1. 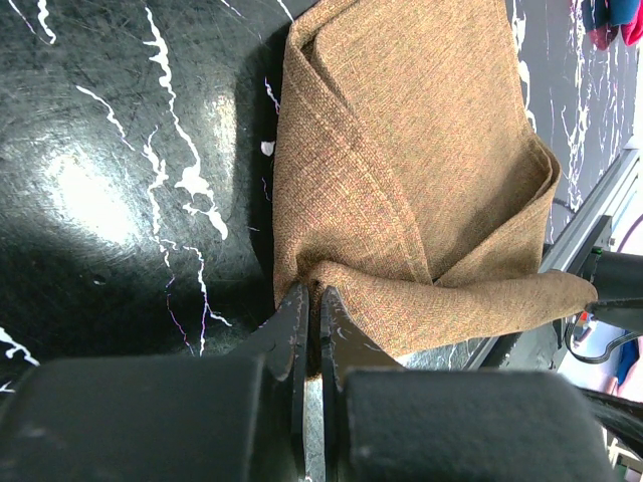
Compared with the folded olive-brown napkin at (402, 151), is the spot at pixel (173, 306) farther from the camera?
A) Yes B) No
B) No

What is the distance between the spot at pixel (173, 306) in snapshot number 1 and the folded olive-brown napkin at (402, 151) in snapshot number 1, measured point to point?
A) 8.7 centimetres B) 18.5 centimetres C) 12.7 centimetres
C) 12.7 centimetres

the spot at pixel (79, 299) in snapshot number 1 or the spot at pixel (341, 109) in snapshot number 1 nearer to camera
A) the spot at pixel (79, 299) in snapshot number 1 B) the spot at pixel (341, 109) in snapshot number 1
A) the spot at pixel (79, 299) in snapshot number 1

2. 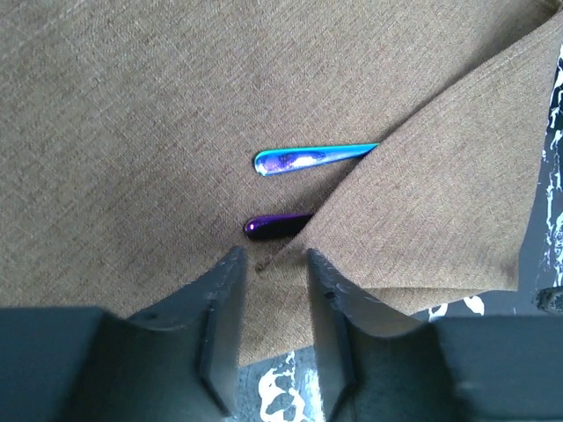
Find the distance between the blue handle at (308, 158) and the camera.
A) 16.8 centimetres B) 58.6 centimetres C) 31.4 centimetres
A) 16.8 centimetres

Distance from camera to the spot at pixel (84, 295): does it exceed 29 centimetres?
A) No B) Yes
A) No

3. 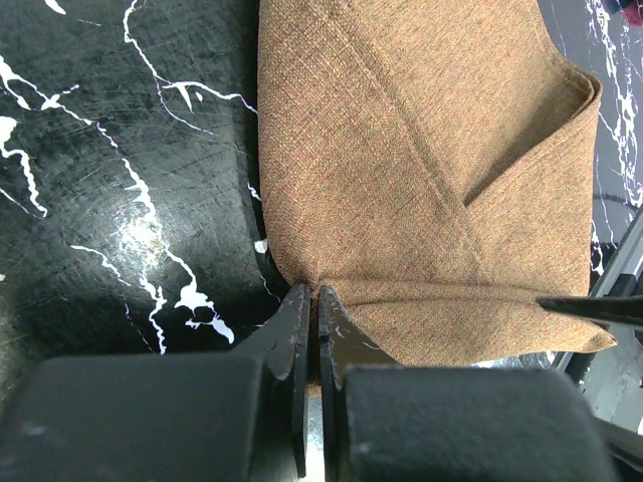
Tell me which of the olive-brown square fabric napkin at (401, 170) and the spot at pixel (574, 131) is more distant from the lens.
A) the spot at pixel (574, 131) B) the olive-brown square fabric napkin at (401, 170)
A) the spot at pixel (574, 131)

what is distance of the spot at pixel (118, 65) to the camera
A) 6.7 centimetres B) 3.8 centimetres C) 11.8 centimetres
C) 11.8 centimetres

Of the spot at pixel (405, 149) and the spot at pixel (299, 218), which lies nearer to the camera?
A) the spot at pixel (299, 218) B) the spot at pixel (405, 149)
A) the spot at pixel (299, 218)

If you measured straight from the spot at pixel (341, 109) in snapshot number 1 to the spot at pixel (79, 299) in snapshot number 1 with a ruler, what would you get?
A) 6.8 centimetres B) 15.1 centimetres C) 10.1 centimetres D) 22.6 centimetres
C) 10.1 centimetres

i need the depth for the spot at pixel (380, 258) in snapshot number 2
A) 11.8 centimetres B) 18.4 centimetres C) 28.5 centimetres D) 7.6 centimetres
B) 18.4 centimetres

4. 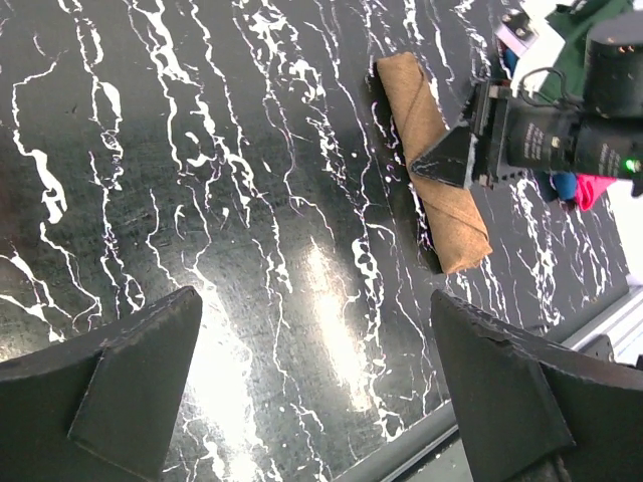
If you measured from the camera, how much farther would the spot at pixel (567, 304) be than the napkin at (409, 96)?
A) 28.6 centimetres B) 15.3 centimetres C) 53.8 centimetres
B) 15.3 centimetres

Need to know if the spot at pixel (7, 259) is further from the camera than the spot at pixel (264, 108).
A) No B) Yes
A) No

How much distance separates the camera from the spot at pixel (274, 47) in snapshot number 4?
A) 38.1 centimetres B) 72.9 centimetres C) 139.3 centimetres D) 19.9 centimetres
A) 38.1 centimetres

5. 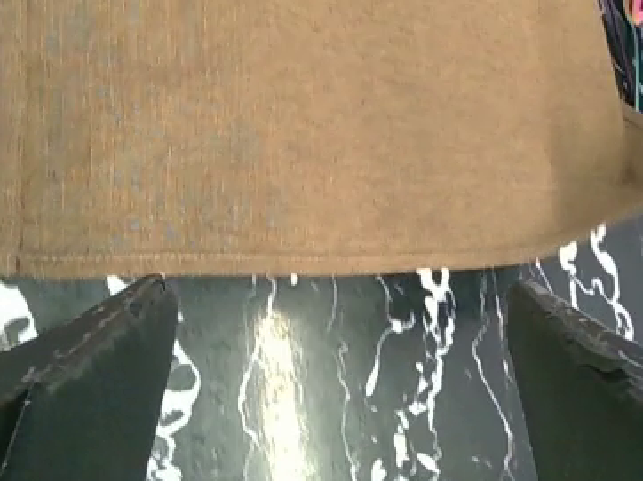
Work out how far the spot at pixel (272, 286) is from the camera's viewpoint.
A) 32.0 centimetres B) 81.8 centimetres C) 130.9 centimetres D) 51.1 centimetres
A) 32.0 centimetres

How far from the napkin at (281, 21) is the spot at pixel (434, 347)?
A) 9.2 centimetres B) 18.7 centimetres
B) 18.7 centimetres

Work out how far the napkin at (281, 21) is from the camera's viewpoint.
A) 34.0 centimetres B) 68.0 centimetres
A) 34.0 centimetres

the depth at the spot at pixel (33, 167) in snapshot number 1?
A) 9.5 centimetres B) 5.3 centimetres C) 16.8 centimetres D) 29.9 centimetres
A) 9.5 centimetres

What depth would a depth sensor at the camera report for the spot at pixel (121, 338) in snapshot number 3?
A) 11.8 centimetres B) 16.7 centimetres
A) 11.8 centimetres

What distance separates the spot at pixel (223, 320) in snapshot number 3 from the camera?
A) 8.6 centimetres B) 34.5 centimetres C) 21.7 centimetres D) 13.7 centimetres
D) 13.7 centimetres

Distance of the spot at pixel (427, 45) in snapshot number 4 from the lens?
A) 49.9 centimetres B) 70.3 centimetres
A) 49.9 centimetres

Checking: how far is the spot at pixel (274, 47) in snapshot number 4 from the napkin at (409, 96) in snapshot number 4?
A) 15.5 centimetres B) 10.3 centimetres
A) 15.5 centimetres

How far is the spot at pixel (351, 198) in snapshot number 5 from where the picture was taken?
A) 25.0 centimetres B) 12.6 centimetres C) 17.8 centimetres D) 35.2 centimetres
D) 35.2 centimetres

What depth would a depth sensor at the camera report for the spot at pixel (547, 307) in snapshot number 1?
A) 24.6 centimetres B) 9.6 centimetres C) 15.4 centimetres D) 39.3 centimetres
A) 24.6 centimetres

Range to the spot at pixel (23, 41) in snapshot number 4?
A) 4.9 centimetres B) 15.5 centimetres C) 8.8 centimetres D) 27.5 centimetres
D) 27.5 centimetres

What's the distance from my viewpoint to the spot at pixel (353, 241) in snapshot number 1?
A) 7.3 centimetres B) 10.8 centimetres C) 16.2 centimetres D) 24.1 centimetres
C) 16.2 centimetres

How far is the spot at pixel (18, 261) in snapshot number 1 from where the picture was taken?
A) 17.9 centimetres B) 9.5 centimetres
B) 9.5 centimetres

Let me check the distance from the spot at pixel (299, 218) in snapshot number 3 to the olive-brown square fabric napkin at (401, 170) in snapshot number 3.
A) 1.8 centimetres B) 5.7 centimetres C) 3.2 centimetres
B) 5.7 centimetres

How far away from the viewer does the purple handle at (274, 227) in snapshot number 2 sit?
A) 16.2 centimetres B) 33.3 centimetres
A) 16.2 centimetres

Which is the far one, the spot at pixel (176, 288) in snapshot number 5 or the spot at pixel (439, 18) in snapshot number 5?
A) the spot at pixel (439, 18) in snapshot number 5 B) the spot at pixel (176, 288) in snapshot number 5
A) the spot at pixel (439, 18) in snapshot number 5

